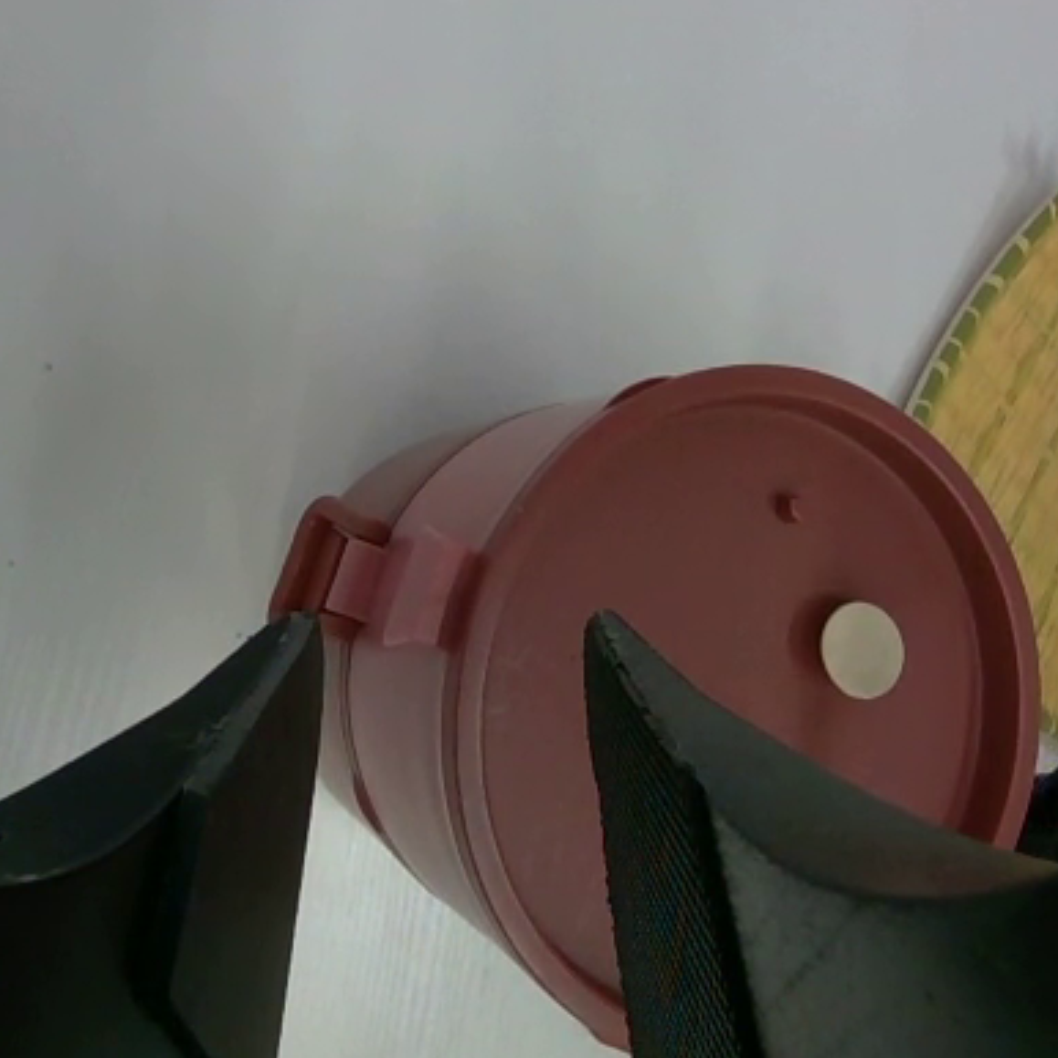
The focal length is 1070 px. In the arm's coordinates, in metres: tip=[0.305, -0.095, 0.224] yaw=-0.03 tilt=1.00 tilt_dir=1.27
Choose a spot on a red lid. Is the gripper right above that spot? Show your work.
Red lid: at (738, 500)
Going straight down, the gripper lands at: (202, 604)
Error right in the image ≈ 0.086 m
Error up in the image ≈ 0.025 m
Image right, in the arm's axes = (cos(yaw), sin(yaw)) = (cos(-0.03), sin(-0.03)) = (1.000, -0.030)
Image up, in the arm's axes = (-sin(yaw), cos(yaw)) = (0.030, 1.000)
Move = error right × image right + error up × image up = 0.086 × (1.000, -0.030) + 0.025 × (0.030, 1.000) = (0.087, 0.022) m
Target = tip + move = (0.305, -0.095) + (0.087, 0.022) = (0.392, -0.073) m
Length of the move = √(0.087² + 0.022²) = 0.090 m
Lined up (within 0.02 m)? 0.090 ≥ 0.02, so no
